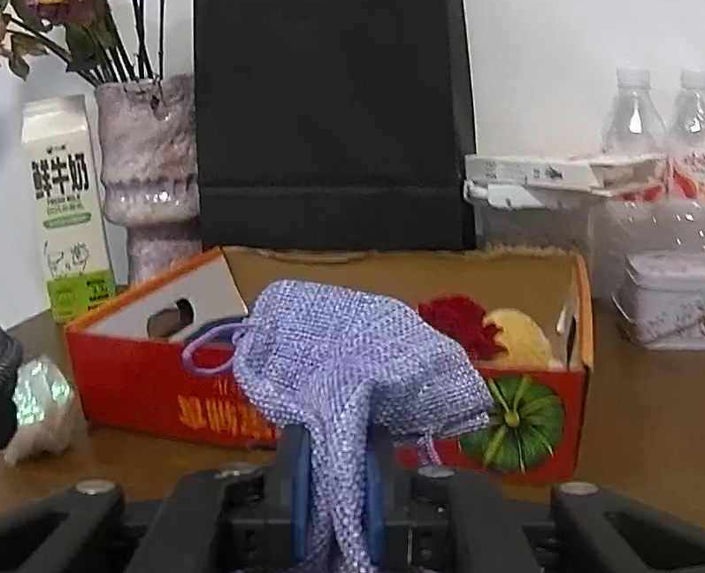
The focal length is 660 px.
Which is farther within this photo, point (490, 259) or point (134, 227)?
point (134, 227)

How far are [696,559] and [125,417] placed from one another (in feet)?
1.30

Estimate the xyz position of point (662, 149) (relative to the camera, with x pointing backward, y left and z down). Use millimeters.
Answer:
(-546, -285, -125)

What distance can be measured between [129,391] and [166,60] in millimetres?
459

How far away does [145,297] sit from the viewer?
490 mm

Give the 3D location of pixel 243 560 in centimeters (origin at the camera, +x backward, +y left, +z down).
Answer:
(-8.6, 1.5, 3.8)

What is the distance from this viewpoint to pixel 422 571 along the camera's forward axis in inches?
3.62

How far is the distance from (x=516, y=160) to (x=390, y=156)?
0.10m

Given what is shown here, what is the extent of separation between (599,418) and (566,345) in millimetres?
73

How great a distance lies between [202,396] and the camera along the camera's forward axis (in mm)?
382

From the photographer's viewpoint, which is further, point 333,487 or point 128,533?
point 333,487

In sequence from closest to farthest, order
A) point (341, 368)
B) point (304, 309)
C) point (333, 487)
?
point (333, 487) → point (341, 368) → point (304, 309)

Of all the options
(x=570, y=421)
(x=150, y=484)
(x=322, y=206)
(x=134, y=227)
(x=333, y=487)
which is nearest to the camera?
(x=333, y=487)

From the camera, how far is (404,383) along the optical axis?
0.15 m

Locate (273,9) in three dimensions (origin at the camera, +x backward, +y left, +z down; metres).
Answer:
(-0.549, 0.069, -0.248)

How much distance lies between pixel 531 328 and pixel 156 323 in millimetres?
280

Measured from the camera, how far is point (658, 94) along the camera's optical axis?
55.9 cm

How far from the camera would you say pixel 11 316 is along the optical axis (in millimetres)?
903

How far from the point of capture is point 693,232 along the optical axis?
0.54 m

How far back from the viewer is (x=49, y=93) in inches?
30.41

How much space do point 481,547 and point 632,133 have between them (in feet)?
1.86

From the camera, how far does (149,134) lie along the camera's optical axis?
0.60 m

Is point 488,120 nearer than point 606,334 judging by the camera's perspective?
No
